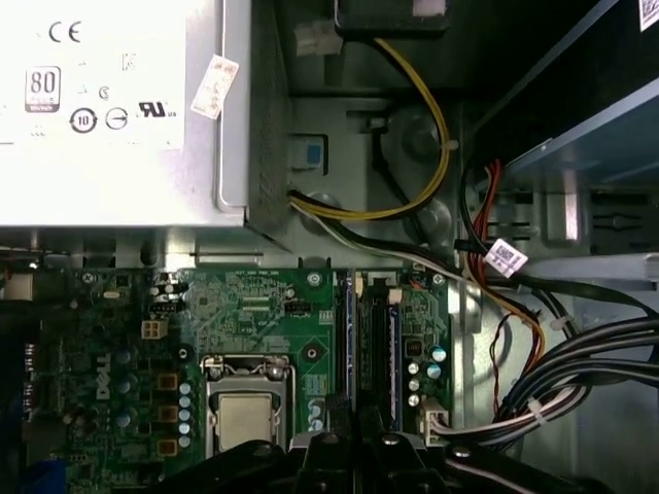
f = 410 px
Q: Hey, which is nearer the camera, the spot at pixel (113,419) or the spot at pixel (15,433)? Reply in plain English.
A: Pretty sure it's the spot at pixel (15,433).
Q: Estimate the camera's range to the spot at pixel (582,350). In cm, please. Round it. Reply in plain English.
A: 18 cm, roughly.
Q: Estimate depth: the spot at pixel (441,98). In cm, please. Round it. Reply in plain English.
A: 25 cm.
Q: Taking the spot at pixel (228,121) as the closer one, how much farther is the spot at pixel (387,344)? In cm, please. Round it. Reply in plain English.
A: The spot at pixel (387,344) is farther by 13 cm.
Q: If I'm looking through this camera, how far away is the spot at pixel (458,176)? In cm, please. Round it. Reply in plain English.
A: The spot at pixel (458,176) sits about 25 cm away.
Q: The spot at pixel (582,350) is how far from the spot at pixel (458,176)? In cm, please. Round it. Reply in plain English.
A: It comes to 12 cm.
